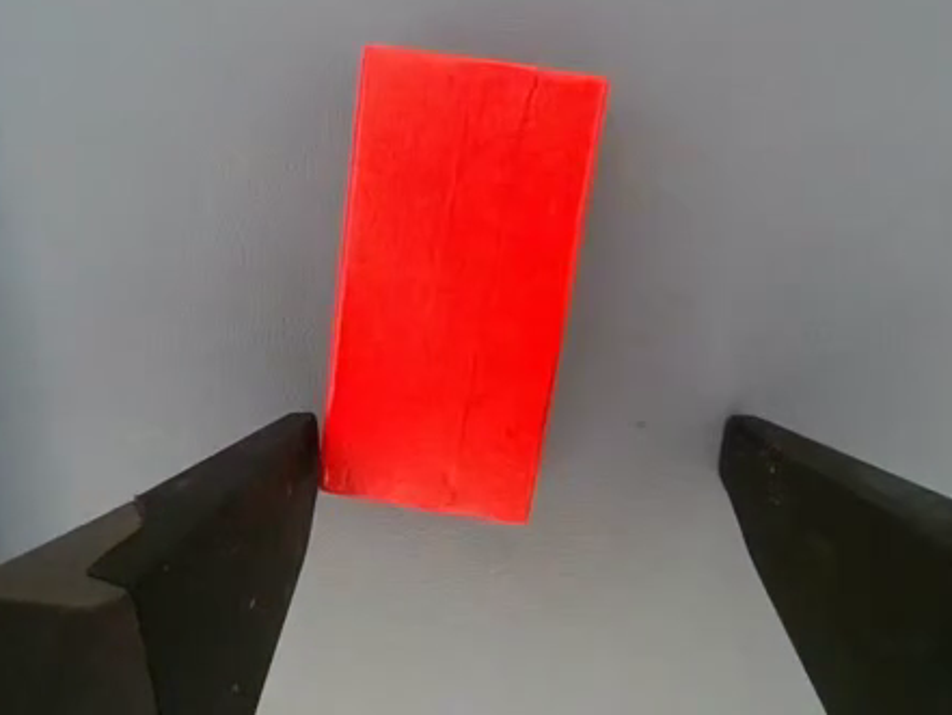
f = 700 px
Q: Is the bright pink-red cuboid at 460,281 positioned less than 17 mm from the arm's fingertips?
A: no
